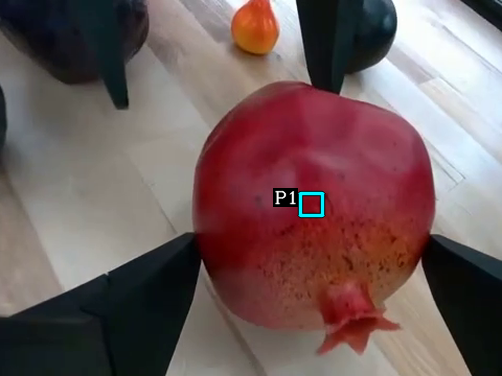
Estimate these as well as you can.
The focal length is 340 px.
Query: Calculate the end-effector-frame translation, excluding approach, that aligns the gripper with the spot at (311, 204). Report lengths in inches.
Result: The offset is 0.1 inches left and 1.0 inches up.
